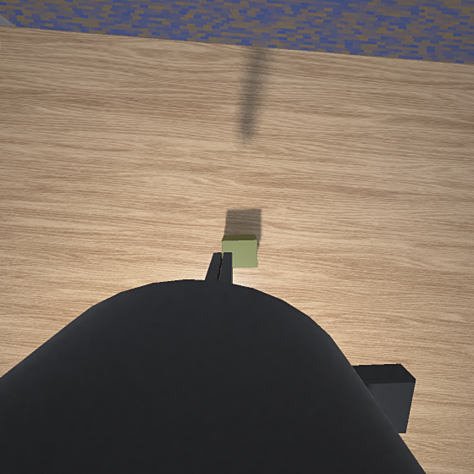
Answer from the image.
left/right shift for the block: right: 0.7 inches
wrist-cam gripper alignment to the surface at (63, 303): left: 10.0 inches, down: 4.2 inches
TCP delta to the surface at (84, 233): left: 8.1 inches, up: 0.1 inches, forward: 4.9 inches
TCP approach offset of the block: 3.2 inches
